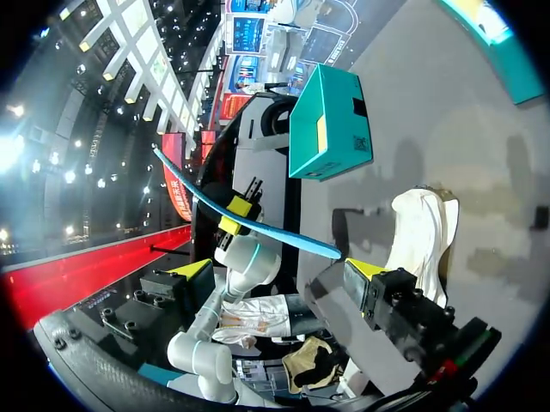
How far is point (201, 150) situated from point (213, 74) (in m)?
3.664

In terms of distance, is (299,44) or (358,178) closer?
(358,178)

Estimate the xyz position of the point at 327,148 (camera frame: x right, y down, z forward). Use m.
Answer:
(0.113, -0.115, 0.401)

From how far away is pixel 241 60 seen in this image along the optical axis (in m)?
5.829

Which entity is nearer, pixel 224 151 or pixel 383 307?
pixel 383 307

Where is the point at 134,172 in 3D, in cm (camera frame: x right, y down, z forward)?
(-488.5, -83.8, 471.8)

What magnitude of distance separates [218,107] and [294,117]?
695.9cm

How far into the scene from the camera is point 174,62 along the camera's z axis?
195.03 inches

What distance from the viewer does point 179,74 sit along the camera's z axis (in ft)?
18.204

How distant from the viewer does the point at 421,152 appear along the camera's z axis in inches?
10.54

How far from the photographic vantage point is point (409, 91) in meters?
0.270

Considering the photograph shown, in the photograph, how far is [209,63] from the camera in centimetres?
594.7

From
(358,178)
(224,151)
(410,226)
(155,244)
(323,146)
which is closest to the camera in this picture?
(410,226)

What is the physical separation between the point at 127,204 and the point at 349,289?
6.695 m

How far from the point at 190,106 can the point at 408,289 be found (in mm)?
8023

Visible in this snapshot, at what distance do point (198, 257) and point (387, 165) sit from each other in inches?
111.64

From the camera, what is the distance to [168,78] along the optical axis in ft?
16.474

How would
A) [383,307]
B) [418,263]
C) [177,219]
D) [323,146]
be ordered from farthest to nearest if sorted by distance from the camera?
[177,219] > [323,146] > [418,263] > [383,307]

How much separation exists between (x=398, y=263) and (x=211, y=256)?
2826mm

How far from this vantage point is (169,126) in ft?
19.457

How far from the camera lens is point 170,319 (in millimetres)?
53

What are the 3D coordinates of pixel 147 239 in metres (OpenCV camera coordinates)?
(-4.758, 1.501, 5.237)

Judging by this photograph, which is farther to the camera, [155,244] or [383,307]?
[155,244]
